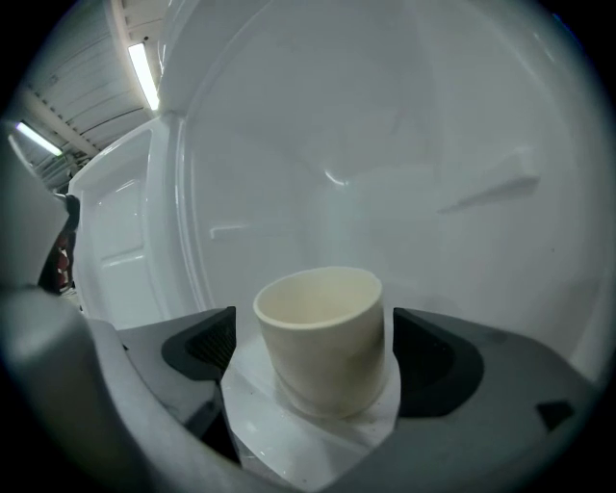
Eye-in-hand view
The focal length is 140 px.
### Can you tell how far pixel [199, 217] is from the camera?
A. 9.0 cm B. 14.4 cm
B

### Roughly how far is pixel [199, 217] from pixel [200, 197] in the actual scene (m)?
0.023 m

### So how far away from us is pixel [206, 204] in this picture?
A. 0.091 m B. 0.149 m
B

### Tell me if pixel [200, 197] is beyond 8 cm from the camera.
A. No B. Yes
B

